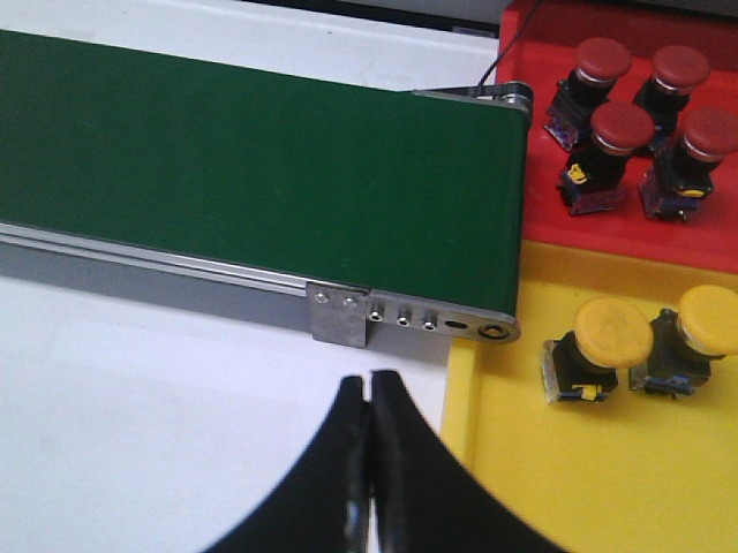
Prompt: On a slide of this picture viewed from its reverse side, which way from the metal bracket at <337, 308> is the yellow button at <614, 333>, right or left?
Response: Left.

Prompt: Ignoring the half of the frame that the yellow button at <614, 333> is missing from, which half remains to look at, left or right?
Response: Right.

Prompt: Turning the picture 90 degrees clockwise into portrait, which half would hold the yellow tray at <631, 472>, the top or bottom?
Response: Bottom.

Prompt: To centre the yellow tray at <631, 472> in the photo, should the camera be panned left or right?
Response: Right.

